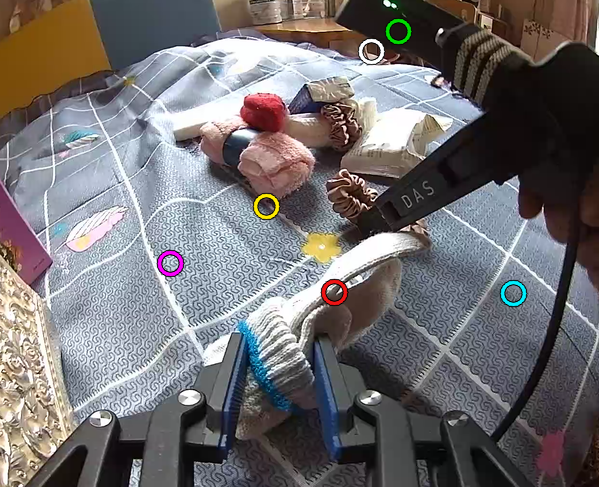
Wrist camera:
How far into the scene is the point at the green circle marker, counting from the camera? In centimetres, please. 9
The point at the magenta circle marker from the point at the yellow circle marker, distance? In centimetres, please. 9
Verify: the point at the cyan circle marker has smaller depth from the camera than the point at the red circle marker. no
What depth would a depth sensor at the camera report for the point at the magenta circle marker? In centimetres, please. 18
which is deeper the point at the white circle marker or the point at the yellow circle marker point at the white circle marker
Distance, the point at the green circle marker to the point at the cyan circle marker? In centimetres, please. 18
